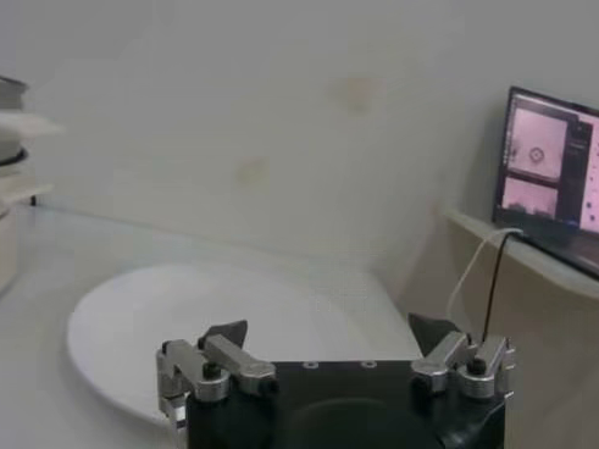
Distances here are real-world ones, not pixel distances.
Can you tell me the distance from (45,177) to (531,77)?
0.90 m

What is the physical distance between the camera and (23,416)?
0.992ft

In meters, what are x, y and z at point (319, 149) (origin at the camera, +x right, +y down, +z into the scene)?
(0.036, -0.136, 0.734)

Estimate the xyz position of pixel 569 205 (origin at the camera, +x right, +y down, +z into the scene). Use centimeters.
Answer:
(48.9, -3.4, 70.9)

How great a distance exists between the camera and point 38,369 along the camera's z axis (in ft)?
1.15

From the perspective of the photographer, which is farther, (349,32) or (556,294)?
(556,294)

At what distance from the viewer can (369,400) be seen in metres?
0.14

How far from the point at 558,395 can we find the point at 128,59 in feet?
3.70

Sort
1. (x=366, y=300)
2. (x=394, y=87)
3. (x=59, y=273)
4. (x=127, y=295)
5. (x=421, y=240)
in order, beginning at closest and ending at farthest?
1. (x=127, y=295)
2. (x=59, y=273)
3. (x=366, y=300)
4. (x=394, y=87)
5. (x=421, y=240)

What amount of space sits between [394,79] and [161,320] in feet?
1.82

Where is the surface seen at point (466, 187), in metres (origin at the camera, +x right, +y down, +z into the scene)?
(0.328, -0.073, 0.779)

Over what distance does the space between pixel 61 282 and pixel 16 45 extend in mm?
431

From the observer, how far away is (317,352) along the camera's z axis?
1.505 feet

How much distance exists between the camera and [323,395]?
0.14m

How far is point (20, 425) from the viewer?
295 mm

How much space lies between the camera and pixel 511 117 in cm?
71.0

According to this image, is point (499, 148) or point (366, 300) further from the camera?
point (499, 148)

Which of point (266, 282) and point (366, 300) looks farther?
point (366, 300)

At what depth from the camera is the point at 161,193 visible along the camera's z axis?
2.392 ft

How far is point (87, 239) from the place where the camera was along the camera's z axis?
632 millimetres

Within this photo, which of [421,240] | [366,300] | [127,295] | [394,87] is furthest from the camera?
[421,240]

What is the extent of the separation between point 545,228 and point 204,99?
63.1 centimetres

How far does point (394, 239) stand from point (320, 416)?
2.246 feet
